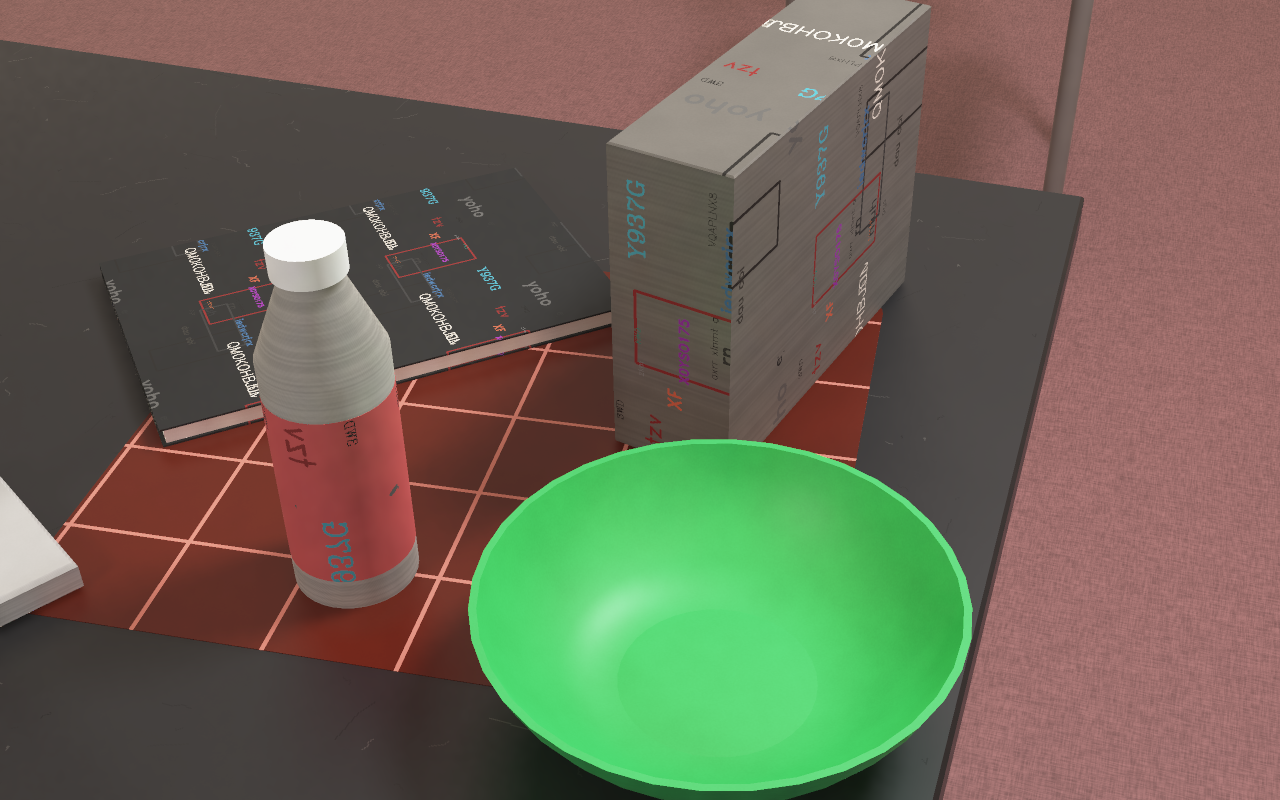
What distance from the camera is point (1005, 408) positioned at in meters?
0.767

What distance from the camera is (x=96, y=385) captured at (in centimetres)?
79.4

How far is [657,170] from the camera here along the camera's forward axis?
650 millimetres

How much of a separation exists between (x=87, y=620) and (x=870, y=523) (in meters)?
0.324

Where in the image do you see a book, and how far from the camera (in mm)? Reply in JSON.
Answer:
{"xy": [408, 265], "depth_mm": 859}

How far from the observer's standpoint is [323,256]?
0.578 metres

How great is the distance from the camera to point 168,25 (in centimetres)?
307.9

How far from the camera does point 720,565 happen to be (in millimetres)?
665

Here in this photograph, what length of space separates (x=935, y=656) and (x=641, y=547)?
0.135 meters

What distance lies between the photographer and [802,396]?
0.775 m

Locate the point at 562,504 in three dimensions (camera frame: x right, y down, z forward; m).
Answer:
(-0.032, 0.043, 0.649)

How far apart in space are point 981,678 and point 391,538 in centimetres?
115.3

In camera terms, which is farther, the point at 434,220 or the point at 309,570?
the point at 434,220

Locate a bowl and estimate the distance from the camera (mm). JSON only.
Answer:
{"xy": [720, 619], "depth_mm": 649}

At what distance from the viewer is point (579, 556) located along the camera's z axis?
0.651 m

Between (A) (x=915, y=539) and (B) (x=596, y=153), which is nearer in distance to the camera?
(A) (x=915, y=539)

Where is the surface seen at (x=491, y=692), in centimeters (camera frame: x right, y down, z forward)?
(-5.8, 11.4, 62.5)

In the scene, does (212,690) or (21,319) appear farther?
(21,319)

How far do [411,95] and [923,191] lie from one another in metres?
2.009
